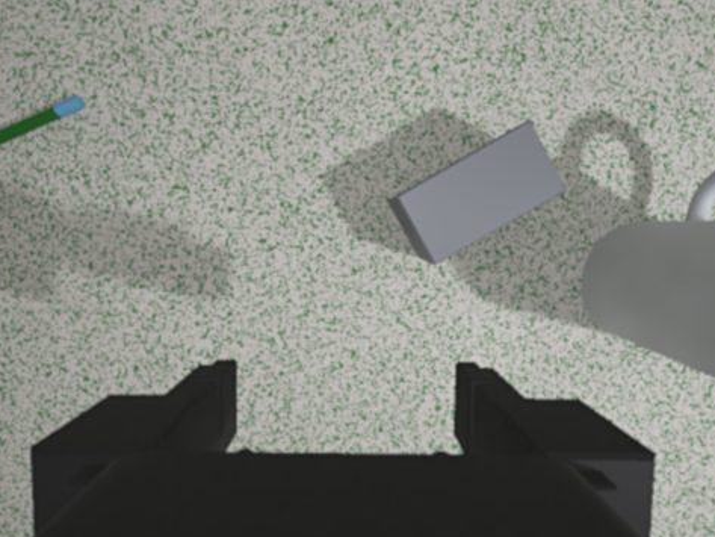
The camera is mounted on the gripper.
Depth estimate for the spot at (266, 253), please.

about 24.9 centimetres

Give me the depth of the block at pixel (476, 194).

about 20.2 centimetres

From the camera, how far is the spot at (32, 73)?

about 23.4 centimetres

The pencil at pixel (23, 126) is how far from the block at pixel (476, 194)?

about 25.0 centimetres

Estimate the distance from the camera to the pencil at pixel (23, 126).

about 23.0 centimetres

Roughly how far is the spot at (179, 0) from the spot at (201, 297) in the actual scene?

about 16.9 centimetres

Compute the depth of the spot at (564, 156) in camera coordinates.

about 24.8 centimetres

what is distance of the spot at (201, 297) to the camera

about 25.1 centimetres

